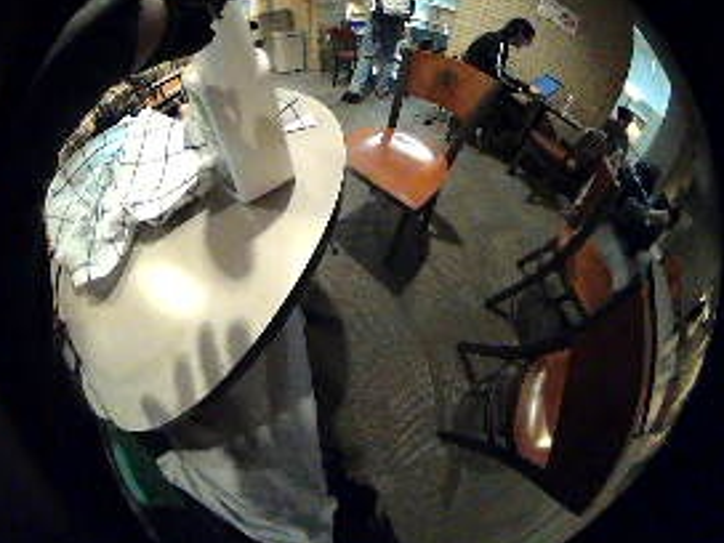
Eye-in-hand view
Operator: Can you tell if point x=443, y=376 is closer to the camera than point x=469, y=299? True or false?
Robot: True
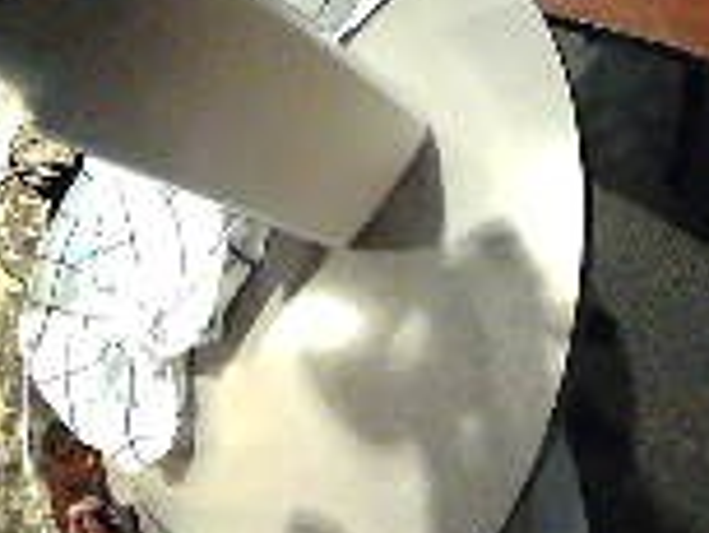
Operator: Can you tell if point x=252, y=30 is closer to the camera than point x=451, y=410? True or false?
Robot: True
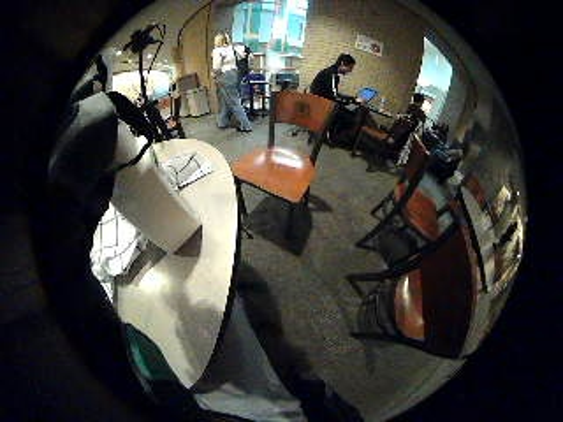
Operator: Can you tell if point x=308, y=143 is closer to the camera than point x=275, y=232? True or false?
Robot: False
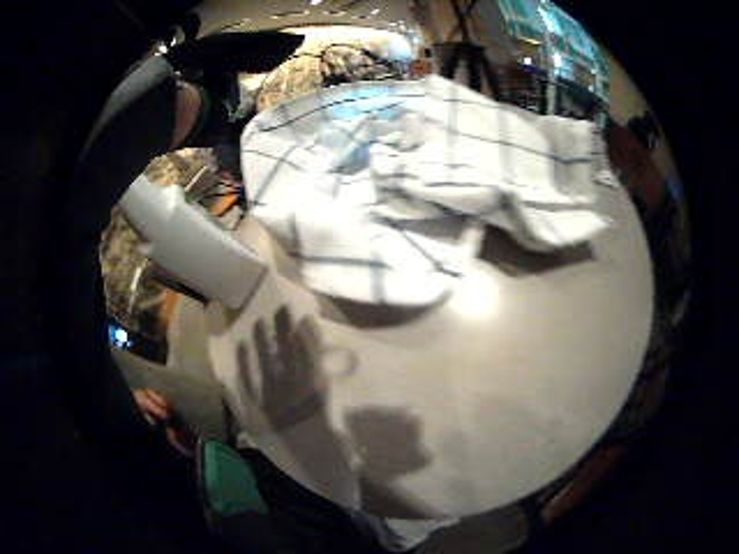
Operator: Can you tell if point x=294, y=377 is closer to the camera than point x=278, y=275? True or false?
Robot: True
